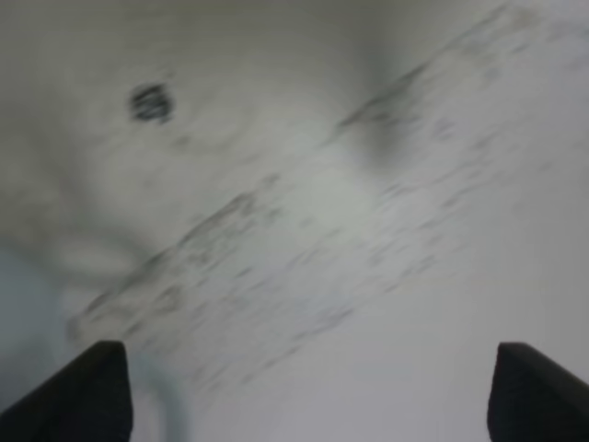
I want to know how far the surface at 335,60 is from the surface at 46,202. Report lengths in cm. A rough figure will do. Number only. 9
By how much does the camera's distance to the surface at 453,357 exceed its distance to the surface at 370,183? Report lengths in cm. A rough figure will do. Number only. 4
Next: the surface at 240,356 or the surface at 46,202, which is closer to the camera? surface at 46,202
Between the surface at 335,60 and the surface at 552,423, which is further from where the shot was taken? surface at 335,60
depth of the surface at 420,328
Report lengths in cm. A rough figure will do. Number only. 19
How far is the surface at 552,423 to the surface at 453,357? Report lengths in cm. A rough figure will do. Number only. 11
